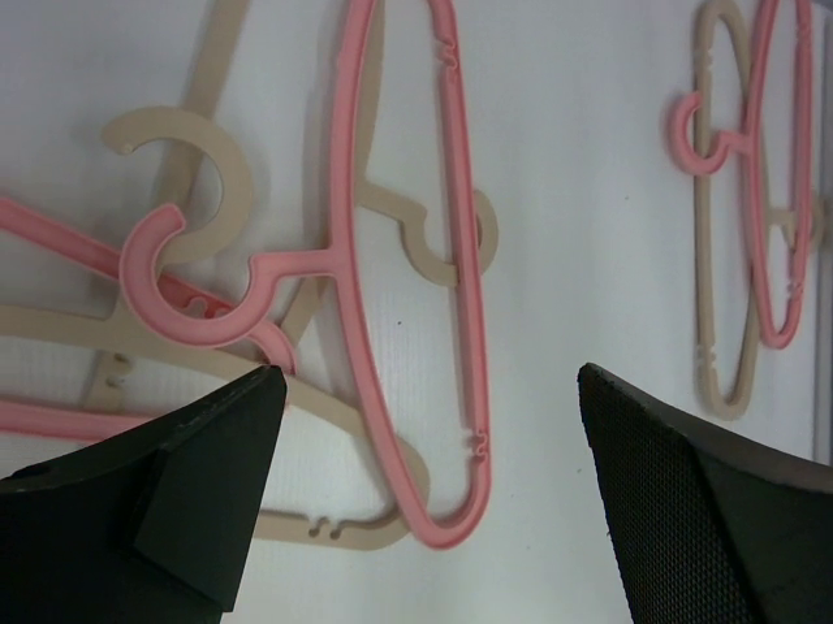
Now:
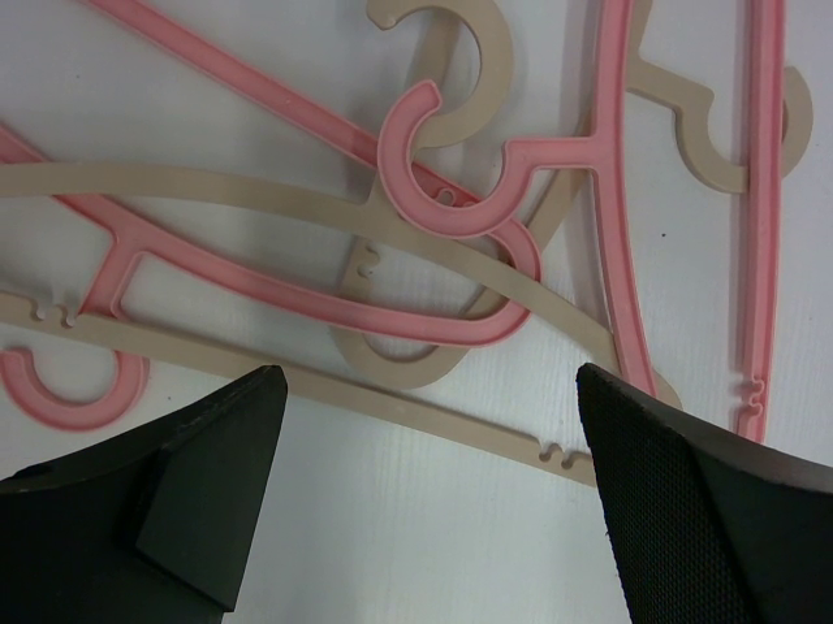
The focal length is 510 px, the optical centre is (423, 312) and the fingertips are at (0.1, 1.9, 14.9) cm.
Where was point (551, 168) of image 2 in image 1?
[296, 276]
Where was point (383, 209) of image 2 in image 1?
[130, 324]
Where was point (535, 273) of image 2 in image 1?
[290, 368]
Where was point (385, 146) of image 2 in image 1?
[128, 266]
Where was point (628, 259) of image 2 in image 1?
[368, 347]
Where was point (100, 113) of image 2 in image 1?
out of view
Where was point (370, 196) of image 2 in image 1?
[115, 311]
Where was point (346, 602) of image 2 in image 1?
out of view
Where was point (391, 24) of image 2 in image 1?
[128, 150]
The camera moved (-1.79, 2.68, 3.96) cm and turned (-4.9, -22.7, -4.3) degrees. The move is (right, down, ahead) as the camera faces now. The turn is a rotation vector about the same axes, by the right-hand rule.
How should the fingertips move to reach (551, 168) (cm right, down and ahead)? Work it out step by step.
In image 1: (296, 276)
Lens distortion: small
With the camera's turn undone = (296, 276) rotated by (4.9, 22.7, 4.3) degrees = (506, 231)
Disparity in y = 231 - 168 = 63 px
Pixels from centre = 231 - 312 = -81 px
Depth = (focal length * move down - pixels from centre * move ahead) / disparity = (510 * 2.68 - (-81) * 3.96) / 63 = (1366.8 - (-320.76)) / 63 = 1687.56 / 63 = 26.8 cm
Right of the camera = (x - centre x) * depth / focal length = (551 - 423) * 26.8 / 510 = 6.7 cm
Down from the camera = (y - centre y) * depth / focal length = (168 - 312) * 26.8 / 510 = -7.6 cm
Offset = (right, down, depth) - fingertips = (6.7, -7.6, 26.8) - (0.1, 1.9, 14.9) = (6.6, -9.5, 11.9) cm
If I closed now, would that point be between the fingertips? no
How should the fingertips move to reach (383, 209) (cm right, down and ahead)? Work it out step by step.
In image 1: (130, 324)
Lens distortion: small
With the camera's turn undone = (130, 324) rotated by (4.9, 22.7, 4.3) degrees = (360, 269)
Disparity in y = 269 - 209 = 60 px
Pixels from centre = 269 - 312 = -43 px
Depth = (focal length * move down - pixels from centre * move ahead) / disparity = (510 * 2.68 - (-43) * 3.96) / 60 = (1366.8 - (-170.28)) / 60 = 1537.08 / 60 = 25.6 cm
Right of the camera = (x - centre x) * depth / focal length = (383 - 423) * 25.6 / 510 = -2.0 cm
Down from the camera = (y - centre y) * depth / focal length = (209 - 312) * 25.6 / 510 = -5.2 cm
Offset = (right, down, depth) - fingertips = (-2.0, -5.2, 25.6) - (0.1, 1.9, 14.9) = (-2.1, -7.1, 10.7) cm
If I closed now, would that point be between the fingertips? no
